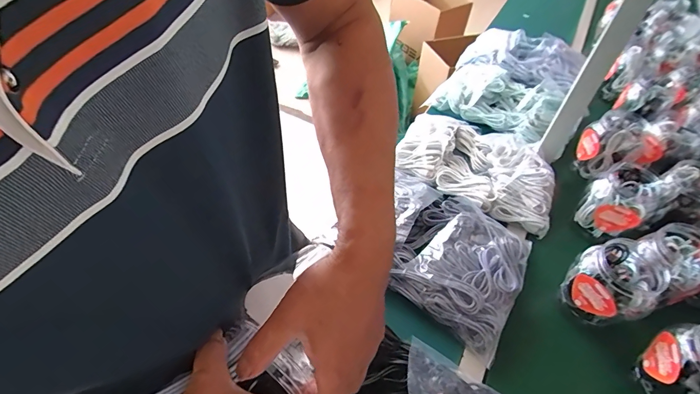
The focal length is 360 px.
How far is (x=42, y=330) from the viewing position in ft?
0.732

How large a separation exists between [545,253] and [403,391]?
40.6cm

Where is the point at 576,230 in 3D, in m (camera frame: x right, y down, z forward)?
(0.473, 0.070, 0.757)

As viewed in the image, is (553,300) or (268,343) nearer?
(268,343)

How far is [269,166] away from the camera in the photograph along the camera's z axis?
28.9 cm

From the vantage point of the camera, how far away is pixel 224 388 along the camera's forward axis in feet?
0.919

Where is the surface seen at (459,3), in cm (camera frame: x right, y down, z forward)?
(63.4, -112.3, 210.2)

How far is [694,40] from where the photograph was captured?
1.004 m

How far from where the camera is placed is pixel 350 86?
0.321m

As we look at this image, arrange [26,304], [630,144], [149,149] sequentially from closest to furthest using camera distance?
[149,149] < [26,304] < [630,144]

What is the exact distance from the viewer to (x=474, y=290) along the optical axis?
59.4 centimetres

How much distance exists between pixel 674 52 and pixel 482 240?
33.73 inches

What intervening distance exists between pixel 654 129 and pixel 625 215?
27.4 centimetres

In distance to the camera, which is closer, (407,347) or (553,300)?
(407,347)

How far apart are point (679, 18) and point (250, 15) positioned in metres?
1.420

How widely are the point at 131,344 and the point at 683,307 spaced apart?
88.1cm

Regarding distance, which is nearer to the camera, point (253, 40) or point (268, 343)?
point (253, 40)

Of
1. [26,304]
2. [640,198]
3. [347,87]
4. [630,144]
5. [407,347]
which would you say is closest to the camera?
[26,304]

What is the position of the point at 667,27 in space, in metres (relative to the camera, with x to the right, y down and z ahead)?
(0.994, -0.531, 1.132)

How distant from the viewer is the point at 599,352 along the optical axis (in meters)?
0.609

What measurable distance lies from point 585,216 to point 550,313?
0.213 meters

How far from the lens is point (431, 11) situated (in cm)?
200.5

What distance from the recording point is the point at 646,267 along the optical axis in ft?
1.879
